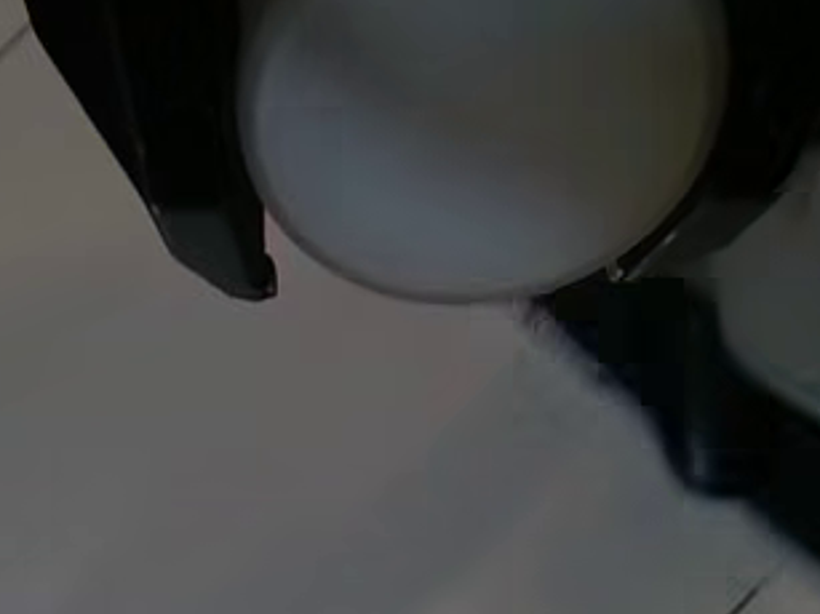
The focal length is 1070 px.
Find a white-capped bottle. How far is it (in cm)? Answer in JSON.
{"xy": [484, 60], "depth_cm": 7.4}
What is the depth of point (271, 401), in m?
0.596
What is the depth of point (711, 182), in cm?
8.4
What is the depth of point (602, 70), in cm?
7.4
